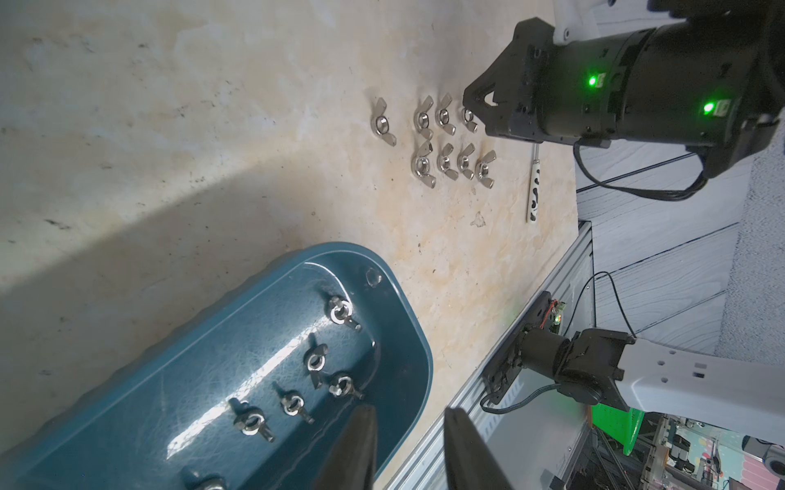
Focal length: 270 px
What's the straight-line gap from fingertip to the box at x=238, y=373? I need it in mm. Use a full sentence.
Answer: Distance from the claw tips to the box at x=238, y=373 is estimated at 148 millimeters.
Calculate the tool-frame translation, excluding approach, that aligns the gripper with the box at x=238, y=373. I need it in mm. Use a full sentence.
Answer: The gripper should go 111 millimeters to the left and 65 millimeters down.
